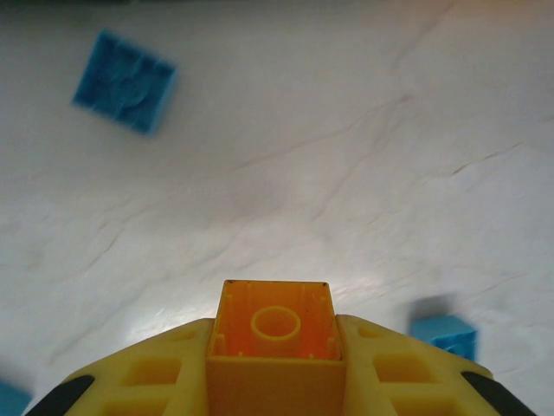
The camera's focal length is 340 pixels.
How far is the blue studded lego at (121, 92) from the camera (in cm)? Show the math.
True size: about 3.0 cm
Endpoints: (111, 117), (141, 49)
Size in pixels = sqrt((141 - 111)^2 + (117 - 49)^2) = 74 px
Depth = focal length * true size / size in pixels = 340 * 3.0 / 74 = 13.8 cm
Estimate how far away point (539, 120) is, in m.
0.204
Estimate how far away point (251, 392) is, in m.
0.072
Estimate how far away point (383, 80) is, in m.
0.181
